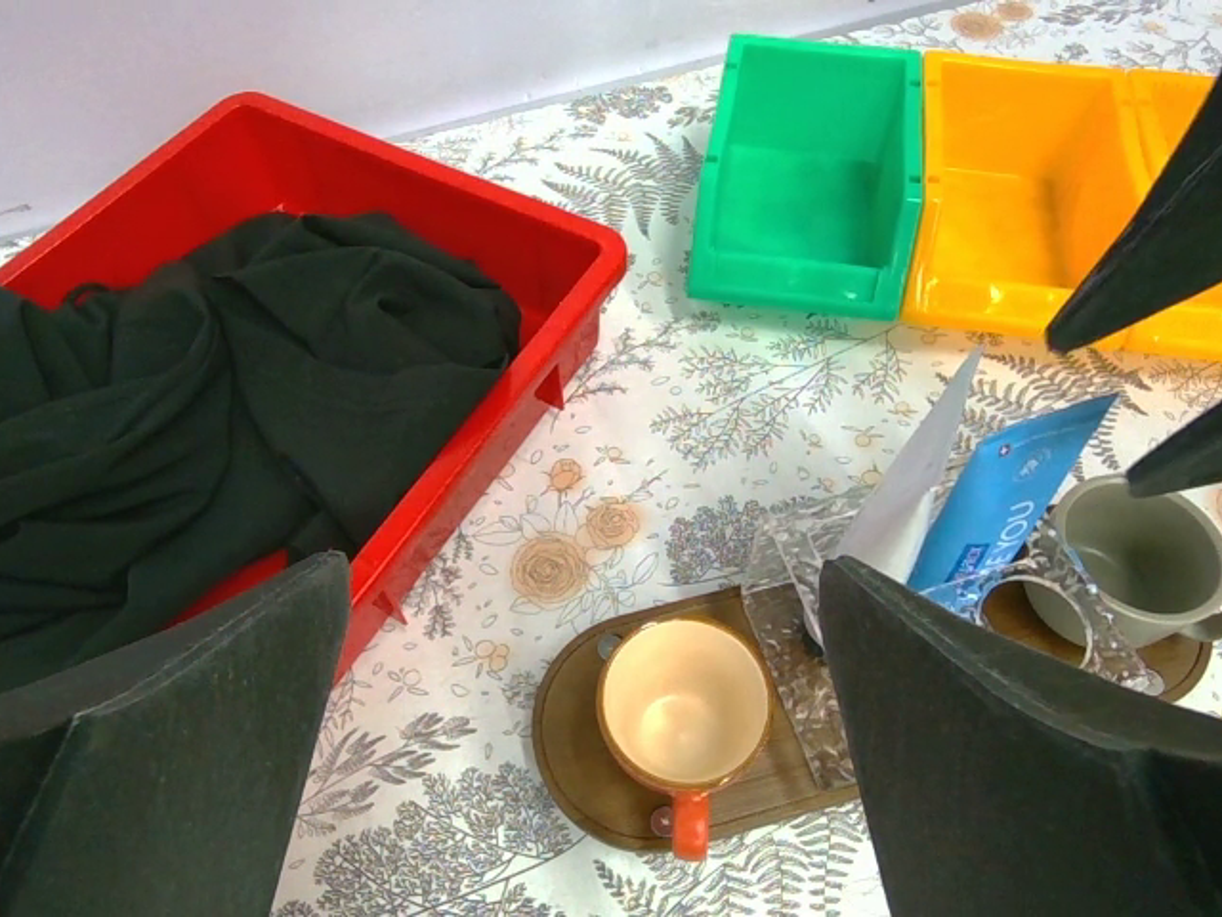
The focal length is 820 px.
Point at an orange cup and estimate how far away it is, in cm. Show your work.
Location: (686, 688)
Opposite edges: (642, 784), (727, 627)
Size in the image = √((727 − 642)² + (784 − 627)²) = 179 px
True size ≈ 6.6 cm
Distance = focal length × true size ÷ size in the image = 820 × 6.6 ÷ 179 = 30.2 cm
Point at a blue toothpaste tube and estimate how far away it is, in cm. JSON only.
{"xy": [1024, 459], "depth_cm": 25.3}
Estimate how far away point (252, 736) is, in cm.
10.8
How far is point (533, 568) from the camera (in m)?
0.416
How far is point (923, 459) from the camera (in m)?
0.237
